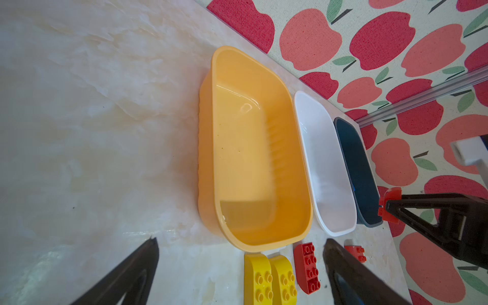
Need the left-right offset of the yellow lego at pixel x=258, y=277 wrt the fingertips. No need to be exact. Answer: right by 23 mm
Is the yellow lego at pixel x=258, y=277 beyond where the jaws end up after a 45 mm advance along their pointing direction? Write 1 for yes and 0 for no. Answer: 1
The gripper must shift which way to line up with the yellow bin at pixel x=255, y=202, left or right? Answer: right
What is the remaining forward travel for the fingers to reach the yellow bin? No need to be exact. Answer: 140 mm
